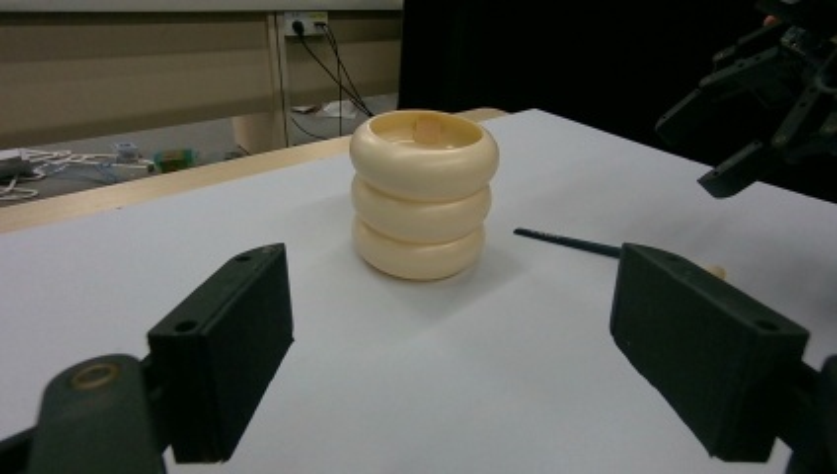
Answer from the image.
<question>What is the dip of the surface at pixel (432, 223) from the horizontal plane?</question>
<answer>87 deg</answer>
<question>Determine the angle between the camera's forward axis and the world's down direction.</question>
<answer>58 deg</answer>
